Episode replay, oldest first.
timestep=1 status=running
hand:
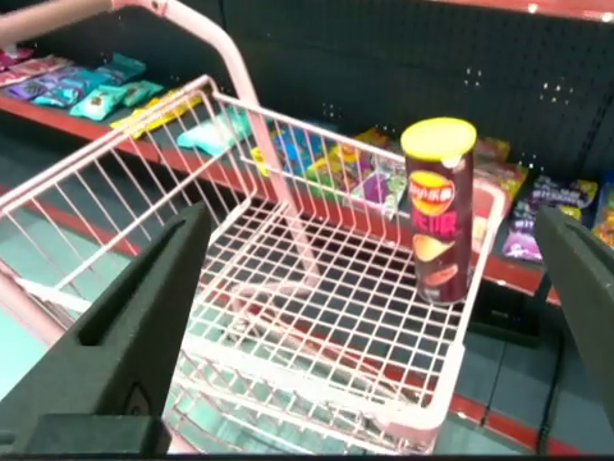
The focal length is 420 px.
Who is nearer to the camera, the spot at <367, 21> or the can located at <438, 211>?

The can located at <438, 211>.

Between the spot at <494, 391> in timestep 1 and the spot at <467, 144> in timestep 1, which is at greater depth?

The spot at <494, 391> in timestep 1.

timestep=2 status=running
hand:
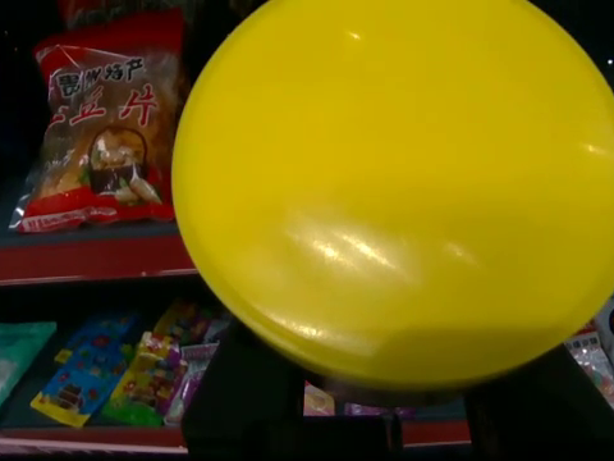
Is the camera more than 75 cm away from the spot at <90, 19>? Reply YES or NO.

NO.

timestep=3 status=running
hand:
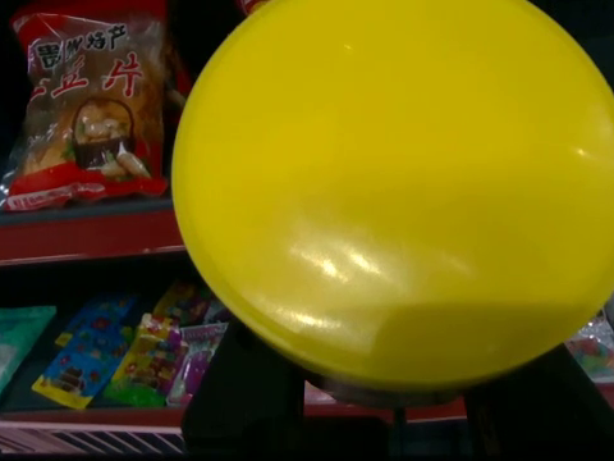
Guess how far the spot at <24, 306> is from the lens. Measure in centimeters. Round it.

93 cm.

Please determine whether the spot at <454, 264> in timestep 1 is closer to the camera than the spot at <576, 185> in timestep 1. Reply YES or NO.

YES.

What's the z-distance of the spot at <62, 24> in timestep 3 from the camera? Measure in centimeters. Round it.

49 cm.

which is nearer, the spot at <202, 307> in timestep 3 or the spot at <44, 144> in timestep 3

The spot at <44, 144> in timestep 3.

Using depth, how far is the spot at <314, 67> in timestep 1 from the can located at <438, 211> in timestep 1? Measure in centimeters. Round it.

68 cm.

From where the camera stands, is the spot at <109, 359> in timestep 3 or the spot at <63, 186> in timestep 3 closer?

The spot at <63, 186> in timestep 3.

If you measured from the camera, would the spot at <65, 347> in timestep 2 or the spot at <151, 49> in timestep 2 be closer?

The spot at <151, 49> in timestep 2.

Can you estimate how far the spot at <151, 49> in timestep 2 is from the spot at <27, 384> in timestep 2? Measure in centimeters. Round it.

70 cm.

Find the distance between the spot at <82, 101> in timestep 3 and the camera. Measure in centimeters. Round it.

44 cm.

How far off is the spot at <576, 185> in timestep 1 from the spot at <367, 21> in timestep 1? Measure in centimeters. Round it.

52 cm.

